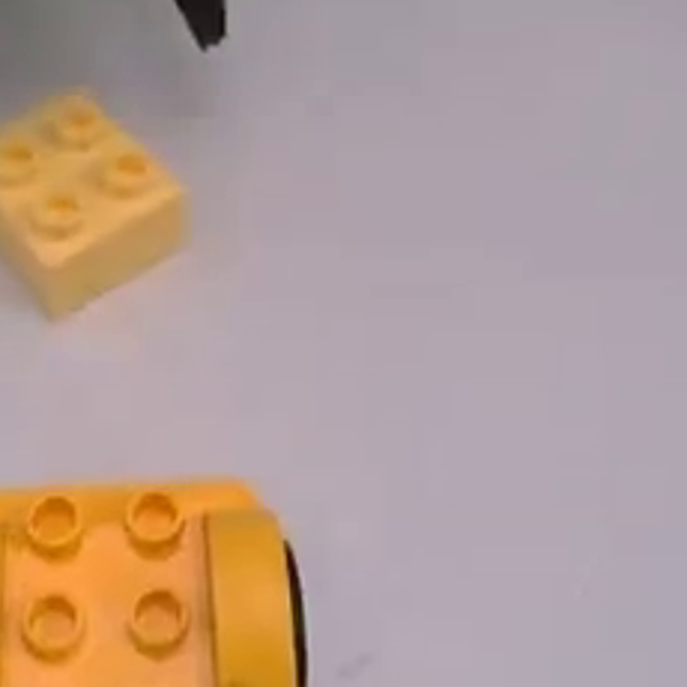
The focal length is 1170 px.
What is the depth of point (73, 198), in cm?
23.2
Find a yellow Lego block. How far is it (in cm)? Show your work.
Pixel: (76, 204)
Endpoints: (14, 124), (135, 276)
Size in pixels = √((135 - 14)² + (276 - 124)²) = 194 px
True size ≈ 4.1 cm
Depth = focal length · true size / size in pixels = 1170 · 4.1 / 194 = 24.7 cm
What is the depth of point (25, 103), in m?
0.276
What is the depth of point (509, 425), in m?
0.227
